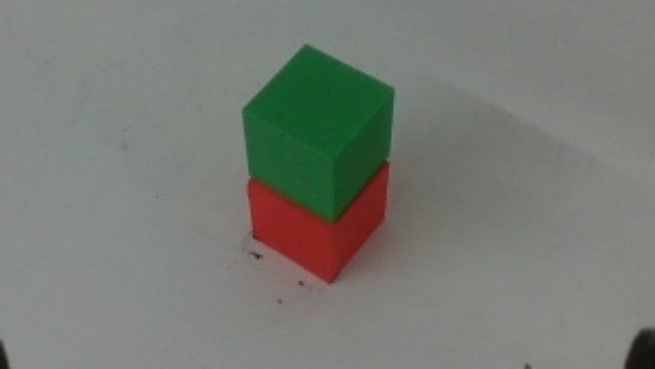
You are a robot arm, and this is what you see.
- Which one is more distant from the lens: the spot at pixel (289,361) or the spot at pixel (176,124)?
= spot at pixel (176,124)
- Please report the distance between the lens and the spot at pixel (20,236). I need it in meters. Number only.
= 0.510
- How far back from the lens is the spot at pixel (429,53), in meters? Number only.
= 0.588
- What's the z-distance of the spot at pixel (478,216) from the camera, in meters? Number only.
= 0.527
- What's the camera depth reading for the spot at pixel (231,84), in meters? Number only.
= 0.568
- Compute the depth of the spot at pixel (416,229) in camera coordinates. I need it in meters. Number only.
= 0.521
